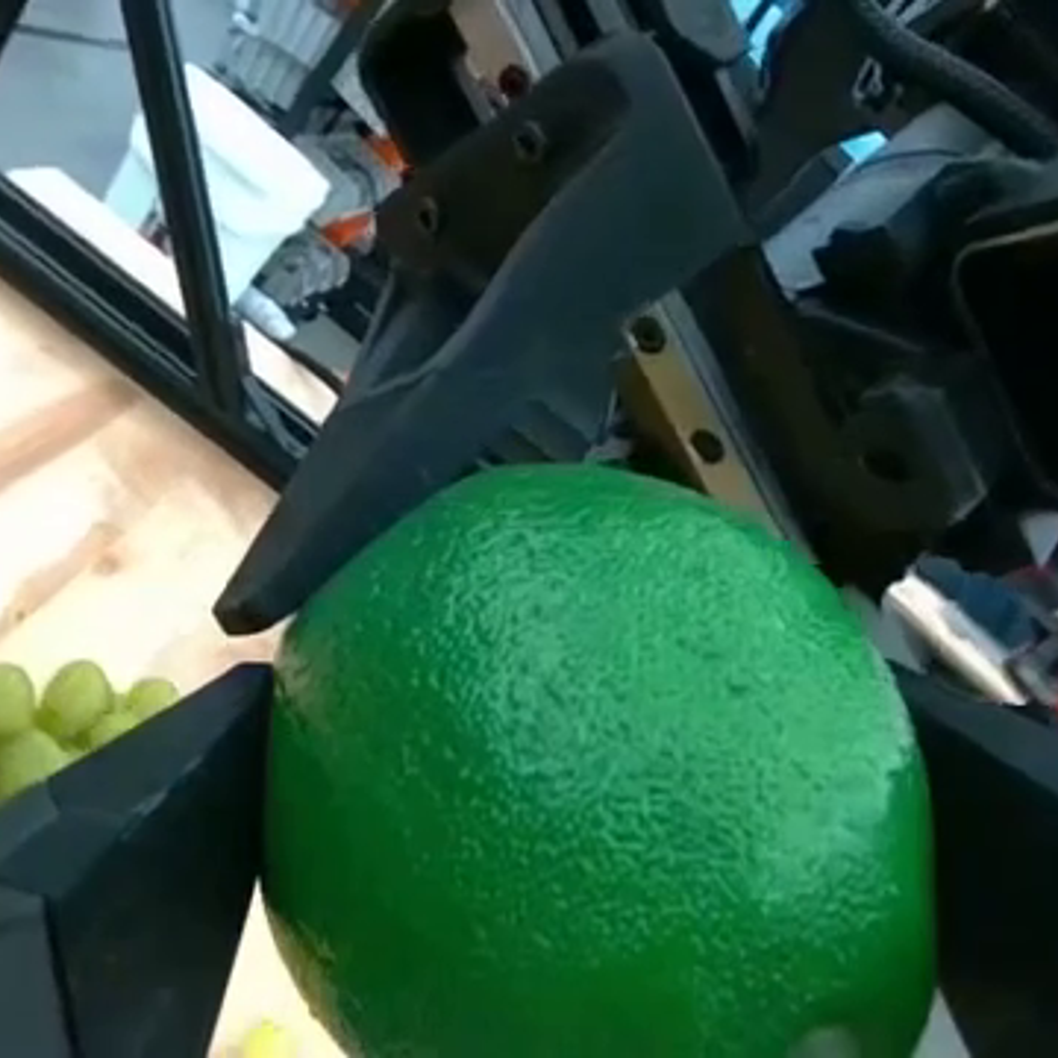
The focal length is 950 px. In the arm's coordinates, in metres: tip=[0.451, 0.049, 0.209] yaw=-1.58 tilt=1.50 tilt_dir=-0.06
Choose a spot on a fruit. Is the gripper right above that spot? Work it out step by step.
Fruit: pixel (595, 780)
Spot straight below the gripper: below the picture
Error right in the picture ≈ -0.011 m
Error up in the picture ≈ -0.034 m, after correcting for the viewing angle (in raw pixels, the point is above the landing spot)
Picture right, in the arm's axes = (cos(yaw), sin(yaw)) = (cos(-1.58), sin(-1.58)) = (-0.009, -1.000)
Picture up, in the arm's axes = (-sin(yaw), cos(yaw)) = (1.000, -0.009)
Move = error right × picture right + error up × picture up = -0.011 × (-0.009, -1.000) + (-0.034) × (1.000, -0.009) = (-0.034, 0.011) m
Goal = tip + move = (0.451, 0.049) + (-0.034, 0.011) = (0.417, 0.060) m
Length of the move = √((-0.034)² + 0.011²) = 0.036 m
Lined up (within 0.02 m)? 0.036 ≥ 0.02, so no
